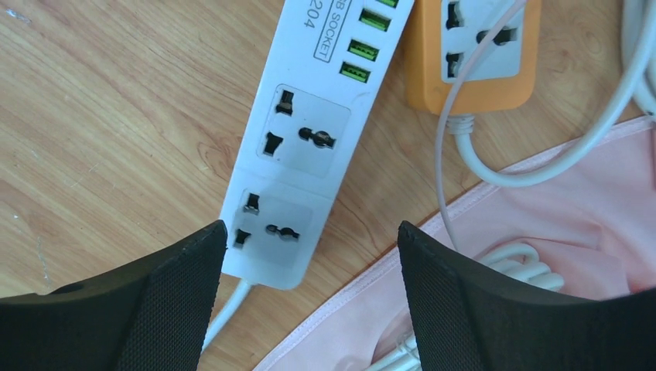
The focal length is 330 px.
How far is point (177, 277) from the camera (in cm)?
9.9
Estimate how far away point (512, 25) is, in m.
0.135
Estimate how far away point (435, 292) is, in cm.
9.7
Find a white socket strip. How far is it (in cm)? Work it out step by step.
Position in the image: (338, 35)
Edge pixels: (251, 109), (353, 150)
Apparent size = sqrt((353 - 251)^2 + (150 - 109)^2) = 110 px
Real size ≈ 4.8 cm
Depth = focal length * real size / apparent size = 330 * 4.8 / 110 = 14.4 cm
